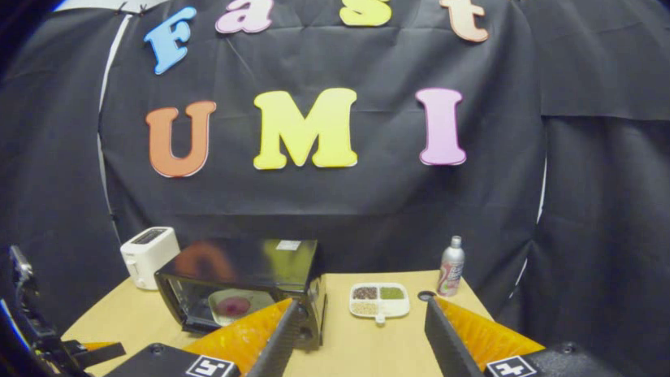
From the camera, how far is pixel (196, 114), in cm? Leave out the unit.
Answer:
80.5
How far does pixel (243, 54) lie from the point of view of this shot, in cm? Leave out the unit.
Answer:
79.6
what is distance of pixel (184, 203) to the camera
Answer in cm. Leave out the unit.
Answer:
85.7
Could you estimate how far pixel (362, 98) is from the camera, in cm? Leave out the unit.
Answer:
83.2
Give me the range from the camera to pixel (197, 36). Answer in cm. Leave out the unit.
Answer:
75.1
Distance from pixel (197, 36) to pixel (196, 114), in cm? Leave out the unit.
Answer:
39.5
